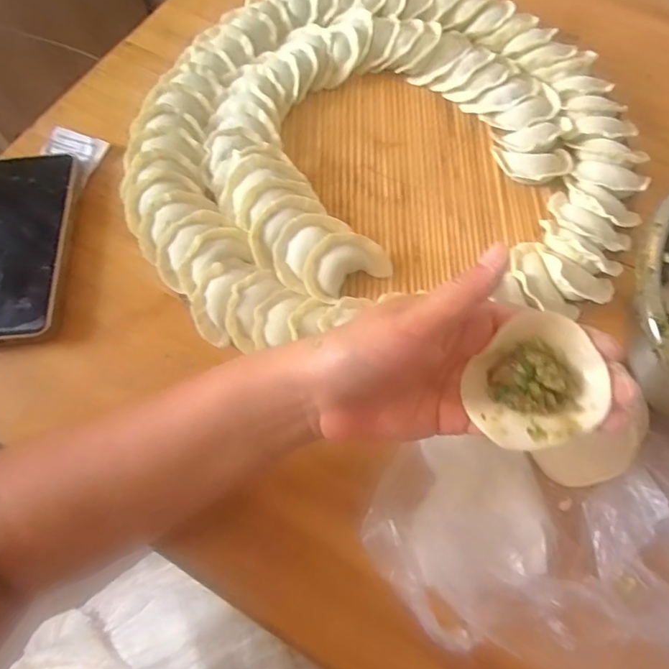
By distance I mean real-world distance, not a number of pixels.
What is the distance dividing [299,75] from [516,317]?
309 millimetres

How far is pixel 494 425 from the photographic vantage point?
0.240m

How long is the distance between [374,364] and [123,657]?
13.67 inches

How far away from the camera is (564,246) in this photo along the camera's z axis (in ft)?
1.158

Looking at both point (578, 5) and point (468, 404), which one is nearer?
point (468, 404)

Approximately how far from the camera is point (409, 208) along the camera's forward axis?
40.0cm

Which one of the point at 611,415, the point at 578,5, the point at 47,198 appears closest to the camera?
the point at 611,415

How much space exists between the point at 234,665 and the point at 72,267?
31.3cm

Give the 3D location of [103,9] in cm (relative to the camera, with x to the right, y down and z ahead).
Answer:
(-47.8, -67.4, 104.8)

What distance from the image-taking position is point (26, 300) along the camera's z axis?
0.382 metres

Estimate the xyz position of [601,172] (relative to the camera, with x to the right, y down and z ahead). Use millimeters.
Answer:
(204, -124, 377)

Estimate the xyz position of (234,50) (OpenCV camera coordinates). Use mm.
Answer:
(-88, -251, 444)

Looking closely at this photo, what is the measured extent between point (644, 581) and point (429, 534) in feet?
0.407

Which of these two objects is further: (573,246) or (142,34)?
(142,34)

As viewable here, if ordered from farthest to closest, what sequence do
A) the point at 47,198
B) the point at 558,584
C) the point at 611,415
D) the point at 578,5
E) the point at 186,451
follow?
1. the point at 578,5
2. the point at 47,198
3. the point at 558,584
4. the point at 186,451
5. the point at 611,415

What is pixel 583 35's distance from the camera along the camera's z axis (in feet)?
1.546

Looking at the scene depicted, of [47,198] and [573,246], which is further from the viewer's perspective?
[47,198]

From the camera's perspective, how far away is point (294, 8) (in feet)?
1.521

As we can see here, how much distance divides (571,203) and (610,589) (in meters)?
0.263

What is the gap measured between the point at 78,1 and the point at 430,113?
0.941 m

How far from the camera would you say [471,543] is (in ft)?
1.009

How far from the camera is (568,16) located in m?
0.480

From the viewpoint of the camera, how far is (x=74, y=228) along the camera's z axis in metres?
0.411
